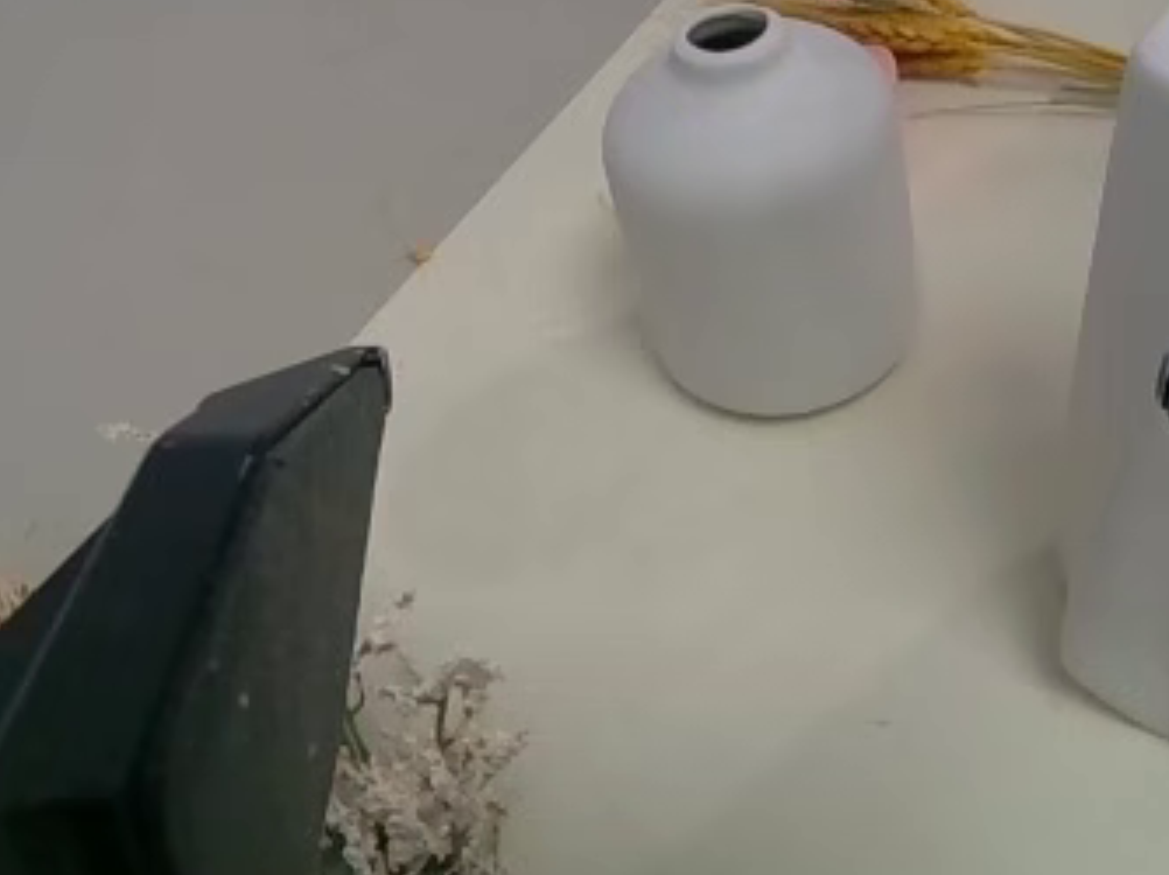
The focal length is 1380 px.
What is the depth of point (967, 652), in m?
0.288
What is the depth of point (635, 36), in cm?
49.6
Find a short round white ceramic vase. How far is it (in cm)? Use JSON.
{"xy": [754, 155], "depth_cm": 30.0}
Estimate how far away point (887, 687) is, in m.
0.287
